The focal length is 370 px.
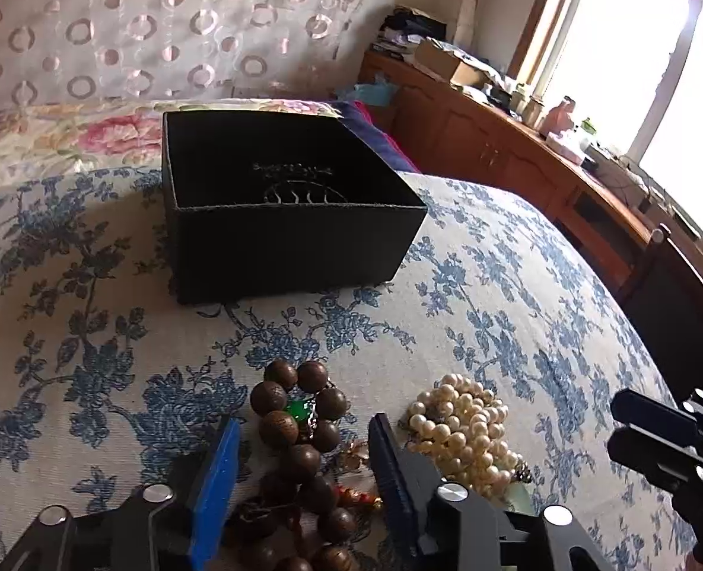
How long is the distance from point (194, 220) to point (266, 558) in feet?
0.417

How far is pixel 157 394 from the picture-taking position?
0.131 metres

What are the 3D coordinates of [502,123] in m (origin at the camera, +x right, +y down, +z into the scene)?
(0.634, -0.677, 1.313)

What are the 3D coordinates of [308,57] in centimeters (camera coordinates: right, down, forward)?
(-19.7, -132.1, 179.7)

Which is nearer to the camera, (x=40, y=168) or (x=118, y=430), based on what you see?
(x=118, y=430)

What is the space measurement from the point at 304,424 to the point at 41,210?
23.1 cm

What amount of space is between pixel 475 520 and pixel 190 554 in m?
0.059

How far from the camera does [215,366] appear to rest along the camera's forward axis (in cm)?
15.0

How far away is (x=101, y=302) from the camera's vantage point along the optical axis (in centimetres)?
15.2

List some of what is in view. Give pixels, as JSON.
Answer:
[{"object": "bright window", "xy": [662, 60]}]

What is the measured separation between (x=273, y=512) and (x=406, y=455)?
0.054 meters

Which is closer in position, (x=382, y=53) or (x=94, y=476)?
(x=94, y=476)

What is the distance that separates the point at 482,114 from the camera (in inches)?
54.82

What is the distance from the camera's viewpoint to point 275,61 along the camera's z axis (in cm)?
174.4

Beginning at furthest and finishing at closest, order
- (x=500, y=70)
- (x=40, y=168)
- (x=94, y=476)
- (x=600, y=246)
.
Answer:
(x=500, y=70) > (x=600, y=246) > (x=40, y=168) > (x=94, y=476)

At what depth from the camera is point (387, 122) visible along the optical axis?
1.827 meters

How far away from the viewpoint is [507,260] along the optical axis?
30.6 cm

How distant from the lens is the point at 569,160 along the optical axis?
3.969 ft
